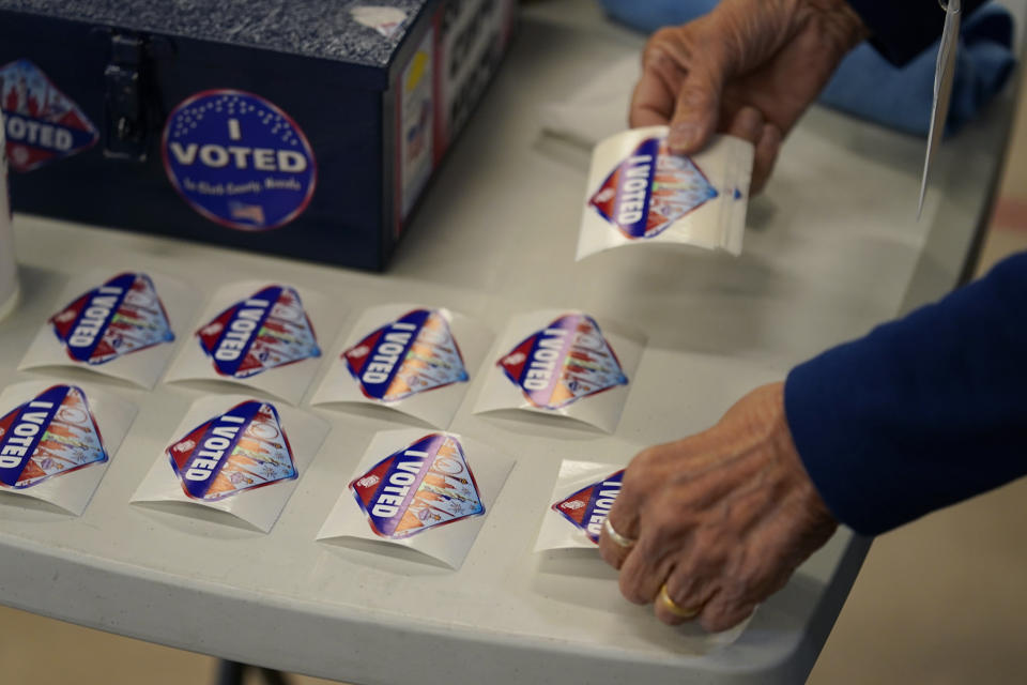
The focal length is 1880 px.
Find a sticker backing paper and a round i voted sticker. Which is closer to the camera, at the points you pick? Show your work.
Sticker backing paper: at (420, 493), depth ≈ 78.9 cm
Round i voted sticker: at (239, 160), depth ≈ 89.6 cm
Depths: 78.9 < 89.6
Closer: sticker backing paper
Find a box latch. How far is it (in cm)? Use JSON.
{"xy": [125, 100], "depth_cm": 87.6}
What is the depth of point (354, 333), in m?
0.876
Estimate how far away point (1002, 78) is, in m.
1.042
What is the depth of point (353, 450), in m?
0.821
